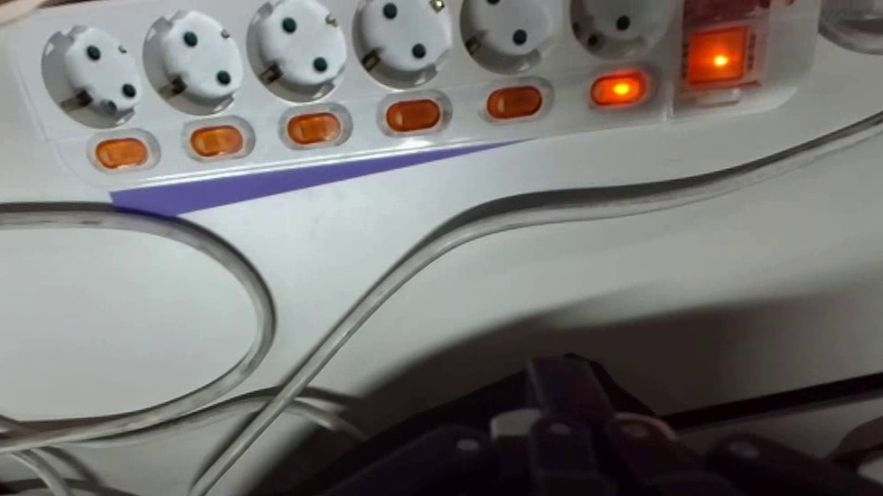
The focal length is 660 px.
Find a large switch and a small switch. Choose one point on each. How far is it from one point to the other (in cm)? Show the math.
Large switch: pixel (716, 59), depth ~ 26.0 cm
Small switch: pixel (619, 88), depth ~ 26.4 cm
Difference across the image ~ 3.8 cm
Depth difference = 26.4 - 26.0 = 0.4 cm
Total distance = sqrt(difference across the image**2 + depth difference**2) = sqrt(3.8**2 + 0.4**2) = 3.8 cm
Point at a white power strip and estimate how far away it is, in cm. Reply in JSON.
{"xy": [363, 117], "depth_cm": 26.9}
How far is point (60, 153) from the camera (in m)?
0.279
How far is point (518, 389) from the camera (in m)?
0.358
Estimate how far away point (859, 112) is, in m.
0.301
